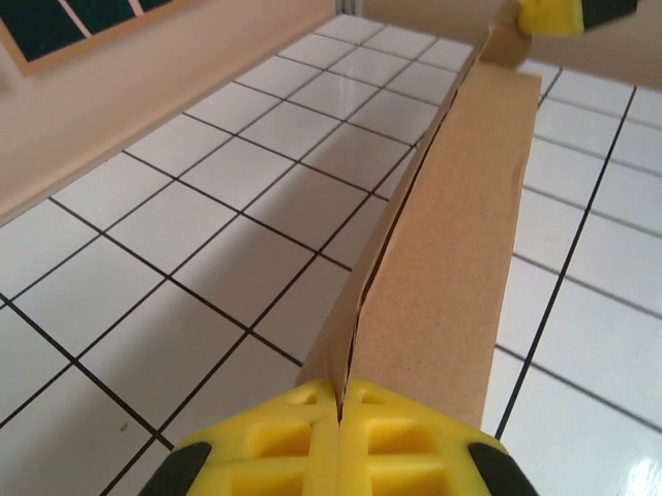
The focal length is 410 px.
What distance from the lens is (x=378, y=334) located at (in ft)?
0.403

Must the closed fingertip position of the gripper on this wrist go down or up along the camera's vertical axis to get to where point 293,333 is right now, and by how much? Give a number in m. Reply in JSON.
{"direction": "down", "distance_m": 0.034}

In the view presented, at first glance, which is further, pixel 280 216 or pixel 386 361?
pixel 280 216

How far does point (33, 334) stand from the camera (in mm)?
343

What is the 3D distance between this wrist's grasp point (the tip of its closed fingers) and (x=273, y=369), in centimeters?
23.7

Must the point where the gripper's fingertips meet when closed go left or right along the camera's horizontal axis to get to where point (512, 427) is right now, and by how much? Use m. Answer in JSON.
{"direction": "right", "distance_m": 0.128}

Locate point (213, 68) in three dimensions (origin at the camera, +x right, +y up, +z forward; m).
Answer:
(-0.174, 0.274, 0.614)

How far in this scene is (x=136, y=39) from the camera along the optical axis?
1.642ft

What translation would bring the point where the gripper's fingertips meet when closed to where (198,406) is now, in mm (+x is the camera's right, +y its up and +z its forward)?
(-98, -82, 208)

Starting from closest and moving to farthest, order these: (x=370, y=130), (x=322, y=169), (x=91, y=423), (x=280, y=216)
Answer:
(x=91, y=423) → (x=280, y=216) → (x=322, y=169) → (x=370, y=130)

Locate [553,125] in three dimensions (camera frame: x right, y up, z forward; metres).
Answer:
(0.285, 0.158, 0.514)

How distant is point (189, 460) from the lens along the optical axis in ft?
0.195

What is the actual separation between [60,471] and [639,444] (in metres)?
0.394

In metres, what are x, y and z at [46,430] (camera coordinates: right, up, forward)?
(-0.205, -0.130, 0.293)

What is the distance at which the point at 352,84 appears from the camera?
0.591m

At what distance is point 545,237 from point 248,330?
295 millimetres

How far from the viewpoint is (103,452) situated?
282 mm

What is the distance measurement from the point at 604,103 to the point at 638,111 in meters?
0.041

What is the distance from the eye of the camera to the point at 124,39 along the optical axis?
1.604 feet

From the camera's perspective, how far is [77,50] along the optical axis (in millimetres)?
451

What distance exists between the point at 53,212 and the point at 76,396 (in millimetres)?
225

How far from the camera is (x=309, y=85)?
59.4 centimetres

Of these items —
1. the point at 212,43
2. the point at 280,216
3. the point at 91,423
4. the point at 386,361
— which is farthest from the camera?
the point at 212,43

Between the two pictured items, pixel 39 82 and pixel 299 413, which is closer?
pixel 299 413

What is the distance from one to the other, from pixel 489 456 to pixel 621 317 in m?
0.355

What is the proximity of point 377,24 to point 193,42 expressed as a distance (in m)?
0.334

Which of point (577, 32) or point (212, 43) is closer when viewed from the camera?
point (577, 32)
